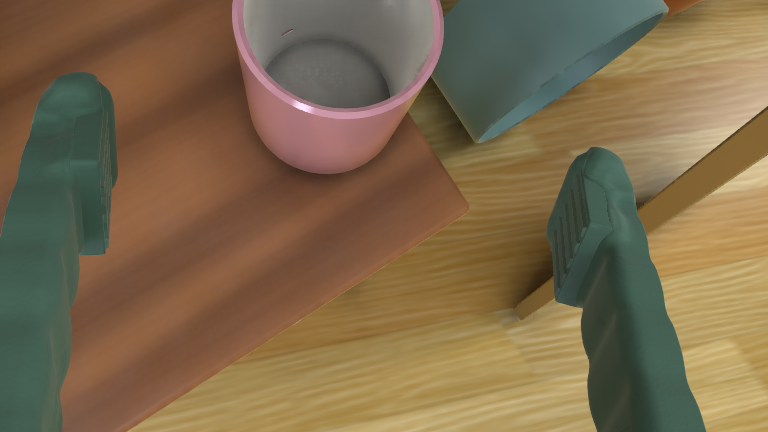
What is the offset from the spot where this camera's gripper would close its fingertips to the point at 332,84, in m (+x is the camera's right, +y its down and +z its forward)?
(-0.016, -0.052, 0.138)

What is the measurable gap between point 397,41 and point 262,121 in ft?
0.241

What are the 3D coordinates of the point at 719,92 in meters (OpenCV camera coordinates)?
(0.472, -0.174, 0.859)

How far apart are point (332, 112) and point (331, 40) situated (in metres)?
0.111

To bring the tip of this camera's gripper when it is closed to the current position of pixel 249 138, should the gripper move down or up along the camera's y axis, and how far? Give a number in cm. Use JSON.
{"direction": "up", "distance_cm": 2.3}

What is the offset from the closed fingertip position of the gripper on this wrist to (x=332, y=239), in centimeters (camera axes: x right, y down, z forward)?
(-1.5, 2.7, 12.9)

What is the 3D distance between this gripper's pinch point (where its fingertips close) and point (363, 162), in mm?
128

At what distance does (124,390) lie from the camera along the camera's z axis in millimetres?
276

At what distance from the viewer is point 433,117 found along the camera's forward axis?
780mm

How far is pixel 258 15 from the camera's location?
25.7 cm

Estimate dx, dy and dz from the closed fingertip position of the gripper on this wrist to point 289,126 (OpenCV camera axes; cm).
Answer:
(-2.8, -2.0, 6.9)

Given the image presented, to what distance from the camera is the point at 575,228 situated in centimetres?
15.5

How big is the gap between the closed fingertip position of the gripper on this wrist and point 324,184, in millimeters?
135

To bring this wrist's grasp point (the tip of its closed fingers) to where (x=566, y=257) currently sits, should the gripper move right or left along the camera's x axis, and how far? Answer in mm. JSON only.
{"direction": "right", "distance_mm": 57}

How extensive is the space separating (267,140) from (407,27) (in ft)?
0.274

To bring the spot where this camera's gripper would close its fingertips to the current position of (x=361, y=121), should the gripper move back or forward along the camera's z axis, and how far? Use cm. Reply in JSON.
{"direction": "forward", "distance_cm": 5.3}

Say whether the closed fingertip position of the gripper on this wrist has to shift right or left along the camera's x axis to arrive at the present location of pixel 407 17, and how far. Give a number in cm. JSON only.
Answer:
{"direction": "right", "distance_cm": 2.0}

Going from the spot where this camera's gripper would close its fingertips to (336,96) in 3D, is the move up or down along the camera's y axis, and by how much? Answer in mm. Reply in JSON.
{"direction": "up", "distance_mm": 46}

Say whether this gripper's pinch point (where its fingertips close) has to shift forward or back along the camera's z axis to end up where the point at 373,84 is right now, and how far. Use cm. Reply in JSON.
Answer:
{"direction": "forward", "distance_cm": 14.2}

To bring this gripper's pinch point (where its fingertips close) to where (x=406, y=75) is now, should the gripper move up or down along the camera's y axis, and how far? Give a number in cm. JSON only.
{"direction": "up", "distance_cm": 4.9}
